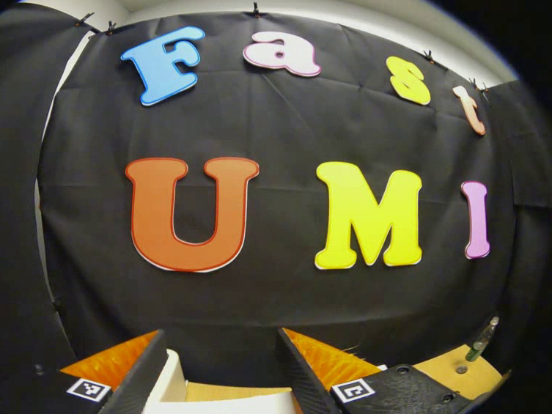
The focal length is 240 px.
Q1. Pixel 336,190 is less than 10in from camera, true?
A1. no

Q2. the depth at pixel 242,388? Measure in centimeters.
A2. The camera sees pixel 242,388 at a depth of 40.6cm.

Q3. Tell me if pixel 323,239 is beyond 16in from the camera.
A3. yes

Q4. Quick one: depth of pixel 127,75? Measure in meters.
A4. Pixel 127,75 lies at roughly 0.490m from the camera.

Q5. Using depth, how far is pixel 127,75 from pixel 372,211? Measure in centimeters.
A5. Measured point to point, pixel 127,75 and pixel 372,211 are 82.6cm apart.

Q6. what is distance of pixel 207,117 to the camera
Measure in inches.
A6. Measured from the camera, pixel 207,117 is 21.2in away.

